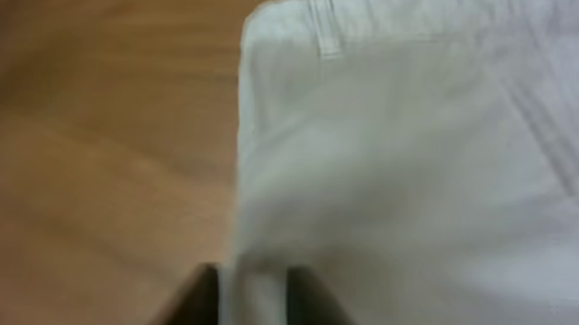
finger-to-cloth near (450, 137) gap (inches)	8.1
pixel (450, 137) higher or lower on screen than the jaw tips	higher
